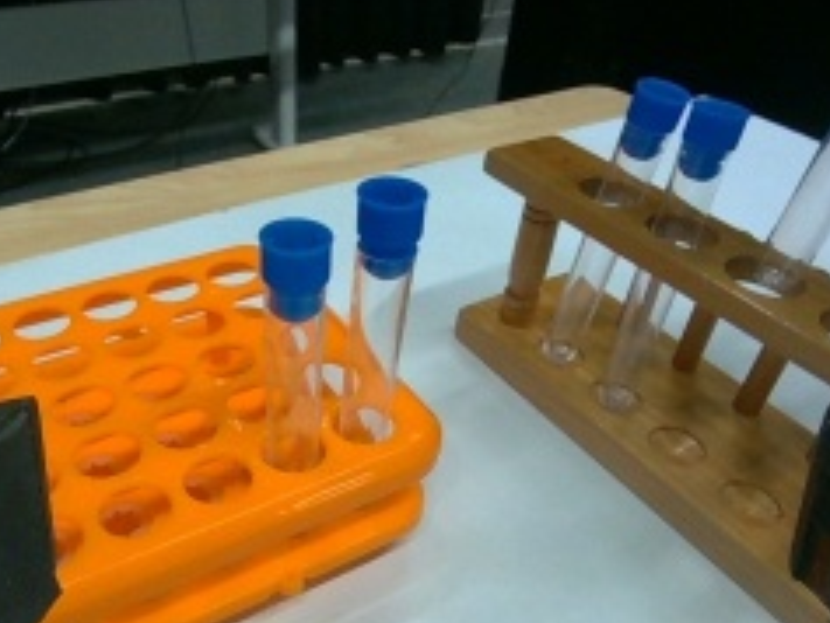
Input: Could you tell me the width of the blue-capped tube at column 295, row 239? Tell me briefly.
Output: The blue-capped tube at column 295, row 239: about 0.014 metres.
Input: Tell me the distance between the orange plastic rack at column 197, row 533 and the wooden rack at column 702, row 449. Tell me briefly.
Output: Around 0.180 metres.
